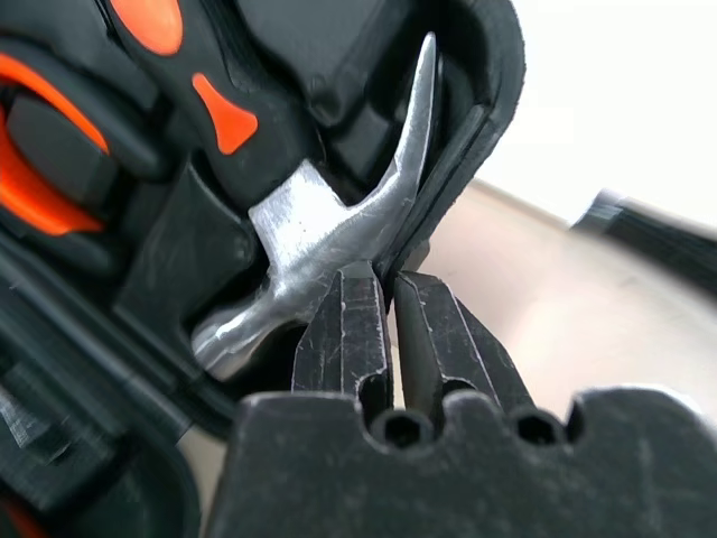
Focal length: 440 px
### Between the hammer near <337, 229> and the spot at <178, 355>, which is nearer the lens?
The hammer near <337, 229>

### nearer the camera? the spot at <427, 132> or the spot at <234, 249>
The spot at <427, 132>

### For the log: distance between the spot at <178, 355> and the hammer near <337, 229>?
8.0 cm

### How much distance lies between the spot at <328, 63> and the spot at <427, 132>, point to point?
2.8 cm

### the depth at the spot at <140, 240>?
15.7 cm

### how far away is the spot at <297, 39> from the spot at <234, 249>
6.2 cm

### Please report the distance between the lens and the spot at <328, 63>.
10.1 cm

